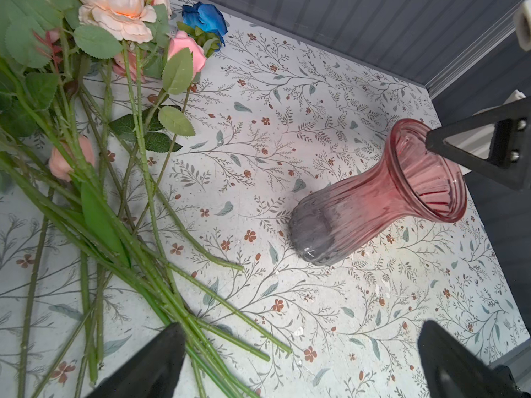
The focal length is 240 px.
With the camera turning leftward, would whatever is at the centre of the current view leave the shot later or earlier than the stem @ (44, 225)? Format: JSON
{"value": "earlier"}
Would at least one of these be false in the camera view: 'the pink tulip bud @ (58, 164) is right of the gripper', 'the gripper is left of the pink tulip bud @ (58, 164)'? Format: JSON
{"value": "yes"}
